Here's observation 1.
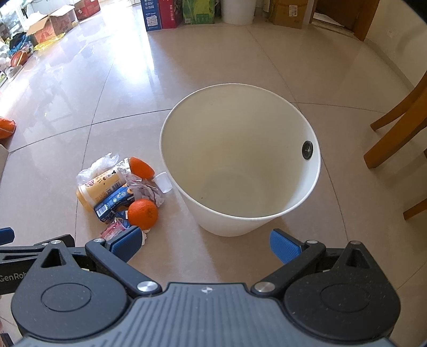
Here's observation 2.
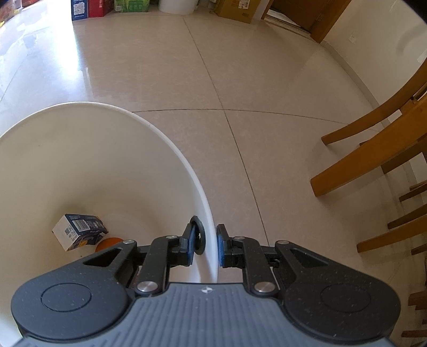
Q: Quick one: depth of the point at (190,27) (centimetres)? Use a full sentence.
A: In camera coordinates, the point at (190,27) has a depth of 74.1 cm.
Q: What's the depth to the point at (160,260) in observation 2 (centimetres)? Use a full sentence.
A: Relative to the camera, the point at (160,260) in observation 2 sits at a depth of 7.3 cm.
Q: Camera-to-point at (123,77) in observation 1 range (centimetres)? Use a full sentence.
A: The estimated depth of the point at (123,77) in observation 1 from the camera is 73.0 cm.
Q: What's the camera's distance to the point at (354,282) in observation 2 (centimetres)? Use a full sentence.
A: The distance from the camera to the point at (354,282) in observation 2 is 4.9 cm.
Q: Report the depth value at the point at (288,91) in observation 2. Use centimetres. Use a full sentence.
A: The distance from the camera to the point at (288,91) in observation 2 is 70.2 cm.
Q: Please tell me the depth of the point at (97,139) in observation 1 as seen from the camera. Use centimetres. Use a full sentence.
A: Judging by eye, the point at (97,139) in observation 1 is 59.2 cm from the camera.
